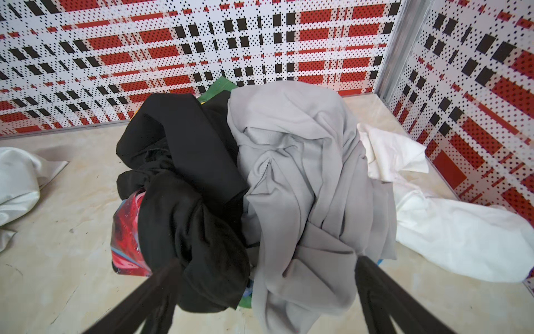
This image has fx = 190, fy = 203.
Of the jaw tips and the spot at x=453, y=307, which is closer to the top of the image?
The jaw tips.
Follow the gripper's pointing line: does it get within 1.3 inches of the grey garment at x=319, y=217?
No.
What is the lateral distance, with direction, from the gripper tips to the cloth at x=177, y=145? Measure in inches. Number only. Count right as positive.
-4.9
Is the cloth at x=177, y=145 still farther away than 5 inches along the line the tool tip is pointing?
Yes.
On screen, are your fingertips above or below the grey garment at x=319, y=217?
Below.
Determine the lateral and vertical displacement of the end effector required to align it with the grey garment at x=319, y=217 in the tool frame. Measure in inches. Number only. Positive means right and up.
2.1, -2.0
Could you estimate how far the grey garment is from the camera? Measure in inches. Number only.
7.8
